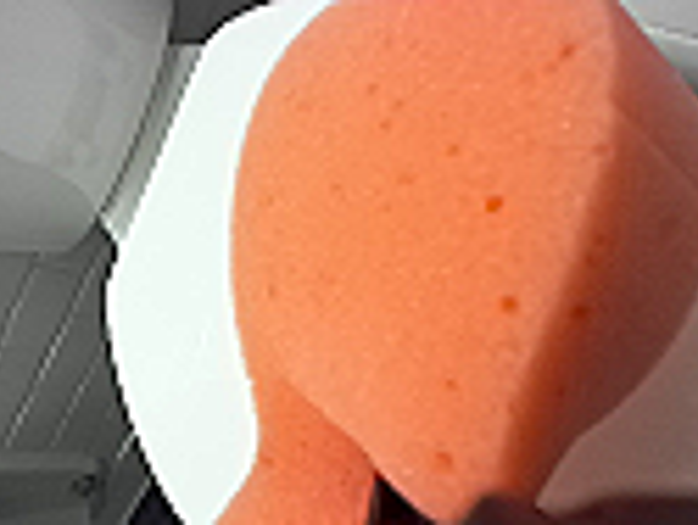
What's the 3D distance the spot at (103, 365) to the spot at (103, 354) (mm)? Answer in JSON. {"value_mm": 27}
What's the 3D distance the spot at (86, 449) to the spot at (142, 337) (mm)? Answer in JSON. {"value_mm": 725}
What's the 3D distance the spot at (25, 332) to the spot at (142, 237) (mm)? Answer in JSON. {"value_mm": 483}
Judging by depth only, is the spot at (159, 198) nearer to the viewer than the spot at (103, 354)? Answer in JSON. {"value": true}
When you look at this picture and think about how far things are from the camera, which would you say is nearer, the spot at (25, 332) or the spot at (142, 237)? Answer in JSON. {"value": "spot at (142, 237)"}
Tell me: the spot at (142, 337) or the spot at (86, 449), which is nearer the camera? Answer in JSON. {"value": "spot at (142, 337)"}
